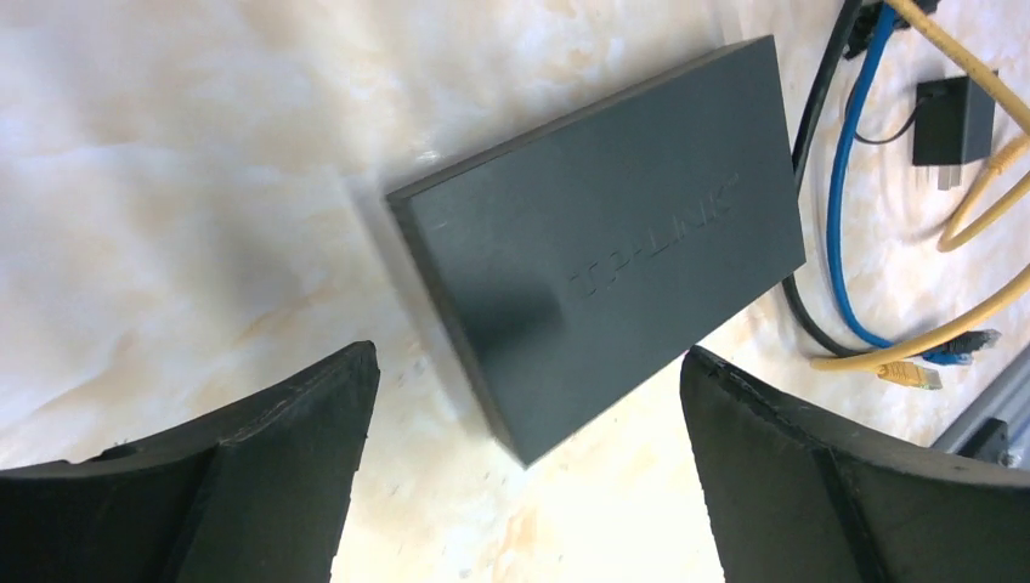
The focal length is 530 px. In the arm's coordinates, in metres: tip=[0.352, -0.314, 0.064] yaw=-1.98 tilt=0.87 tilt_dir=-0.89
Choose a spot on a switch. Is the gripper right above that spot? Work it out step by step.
Switch: at (609, 232)
Going straight down, the gripper lands at: (498, 348)
Gap right in the image ≈ 0.041 m
Gap up in the image ≈ 0.035 m
Image right, in the arm's axes = (cos(yaw), sin(yaw)) = (cos(-1.98), sin(-1.98)) = (-0.398, -0.917)
Image up, in the arm's axes = (-sin(yaw), cos(yaw)) = (0.917, -0.398)
Move = gap right * image right + gap up * image up = 0.041 * (-0.398, -0.917) + 0.035 * (0.917, -0.398) = (0.016, -0.052) m
Goal = tip + move = (0.352, -0.314) + (0.016, -0.052) = (0.368, -0.366) m
Length of the move = sqrt(0.016^2 + (-0.052)^2) = 0.054 m
Lined up (within 0.02 m)? 0.054 >= 0.02, so no
